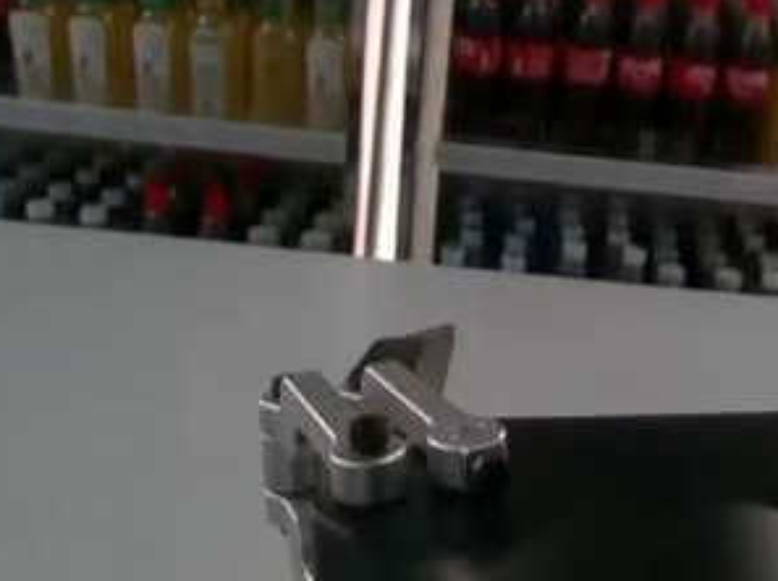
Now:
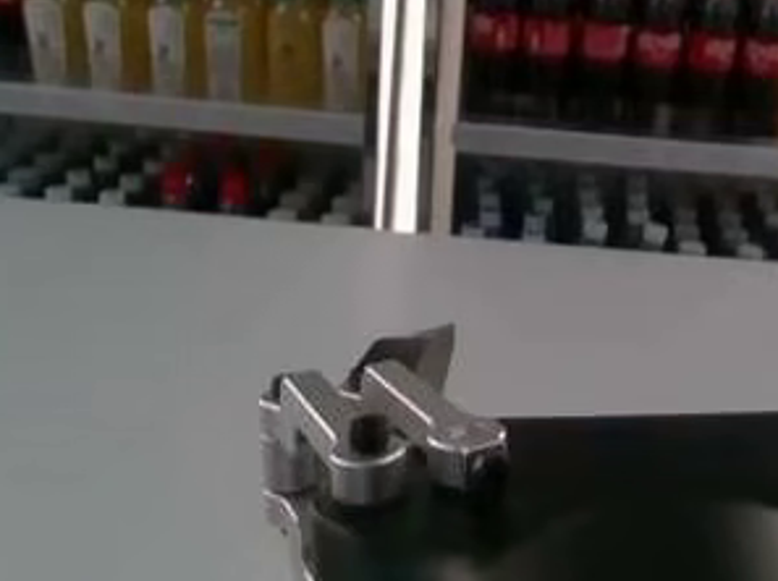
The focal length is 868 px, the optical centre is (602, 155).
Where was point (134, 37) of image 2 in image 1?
[119, 53]
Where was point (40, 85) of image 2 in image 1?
[24, 98]
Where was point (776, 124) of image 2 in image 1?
[756, 149]
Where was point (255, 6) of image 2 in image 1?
[240, 24]
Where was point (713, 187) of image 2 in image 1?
[694, 210]
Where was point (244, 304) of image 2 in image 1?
[217, 333]
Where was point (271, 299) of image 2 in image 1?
[243, 328]
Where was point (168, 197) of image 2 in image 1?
[150, 213]
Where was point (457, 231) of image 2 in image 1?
[438, 254]
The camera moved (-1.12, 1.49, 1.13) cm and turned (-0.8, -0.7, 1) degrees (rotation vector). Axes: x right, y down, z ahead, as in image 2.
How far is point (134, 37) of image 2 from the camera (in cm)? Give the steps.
Same point in image 1: (119, 53)
Lens distortion: small
Corrected for the turn = (119, 53) rotated by (0.8, 0.7, -1) degrees = (130, 50)
Shift in y = 50 - 37 = 13 px
Pixels from centre = 50 - 155 = -105 px
Depth = (focal length · move down - pixels from centre · move ahead) / shift = (868 · 1.49 - (-105) · 1.13) / 13 = (1293.32 - (-118.65)) / 13 = 1411.97 / 13 = 108.6 cm
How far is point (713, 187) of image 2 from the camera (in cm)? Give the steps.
Same point in image 1: (694, 210)
Lens distortion: small
Corrected for the turn = (694, 210) rotated by (0.8, 0.7, -1) degrees = (706, 196)
Shift in y = 196 - 187 = 9 px, too small to triangulate
Estimated depth ≈ 141.0 cm
